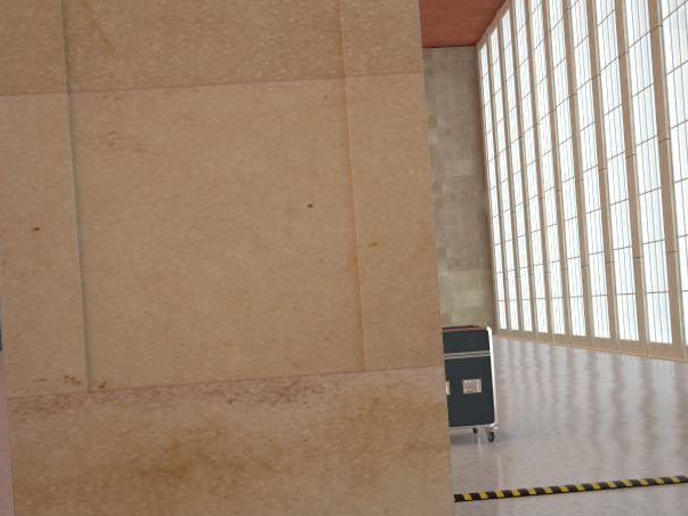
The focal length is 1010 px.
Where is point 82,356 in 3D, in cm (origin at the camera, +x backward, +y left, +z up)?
(-696, 179, -68)

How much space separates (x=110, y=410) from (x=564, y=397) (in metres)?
12.6

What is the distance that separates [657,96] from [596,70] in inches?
258

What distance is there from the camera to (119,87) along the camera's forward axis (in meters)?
7.10

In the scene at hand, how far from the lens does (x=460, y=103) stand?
61.9m

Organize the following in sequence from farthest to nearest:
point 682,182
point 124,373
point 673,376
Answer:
point 682,182 > point 673,376 > point 124,373

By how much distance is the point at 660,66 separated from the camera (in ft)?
103

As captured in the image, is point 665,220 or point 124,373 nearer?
point 124,373

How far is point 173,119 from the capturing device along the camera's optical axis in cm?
710

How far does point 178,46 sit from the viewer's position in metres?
7.13

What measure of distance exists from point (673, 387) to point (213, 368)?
536 inches

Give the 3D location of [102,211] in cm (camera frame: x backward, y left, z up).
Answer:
(-705, 167, 32)

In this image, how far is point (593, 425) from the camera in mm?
14144

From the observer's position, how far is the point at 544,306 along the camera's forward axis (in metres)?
49.0

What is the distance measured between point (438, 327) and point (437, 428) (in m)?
0.71

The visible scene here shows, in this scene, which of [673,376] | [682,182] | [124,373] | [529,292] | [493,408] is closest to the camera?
[124,373]

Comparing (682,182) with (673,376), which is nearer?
(673,376)

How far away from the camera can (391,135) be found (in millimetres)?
7125

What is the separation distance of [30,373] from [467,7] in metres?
49.8

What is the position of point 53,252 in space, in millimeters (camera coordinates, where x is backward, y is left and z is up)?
(-6991, 1994, 32)

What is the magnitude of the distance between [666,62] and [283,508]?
27.5 meters

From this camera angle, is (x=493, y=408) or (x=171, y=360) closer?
(x=171, y=360)

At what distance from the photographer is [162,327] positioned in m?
7.02
